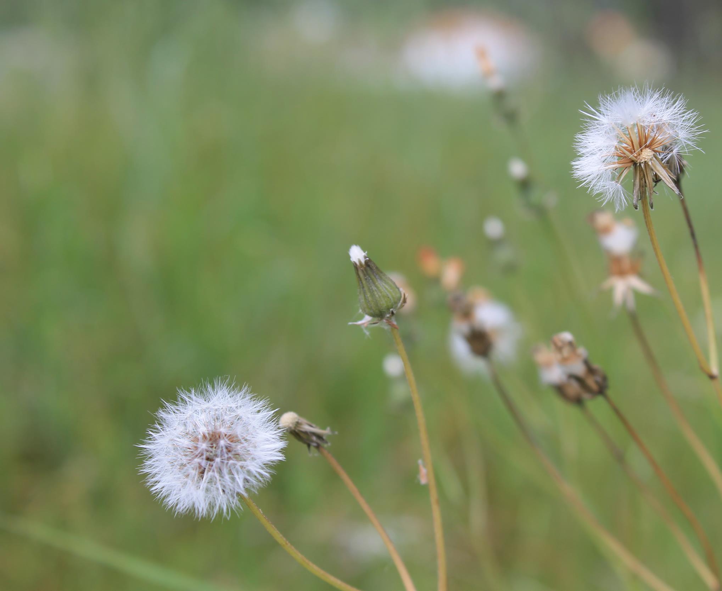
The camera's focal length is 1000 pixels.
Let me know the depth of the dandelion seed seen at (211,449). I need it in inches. 9
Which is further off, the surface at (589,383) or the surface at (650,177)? surface at (589,383)
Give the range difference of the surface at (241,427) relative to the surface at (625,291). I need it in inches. -3
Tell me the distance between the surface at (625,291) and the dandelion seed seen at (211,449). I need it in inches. 6
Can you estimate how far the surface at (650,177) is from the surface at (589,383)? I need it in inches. 3
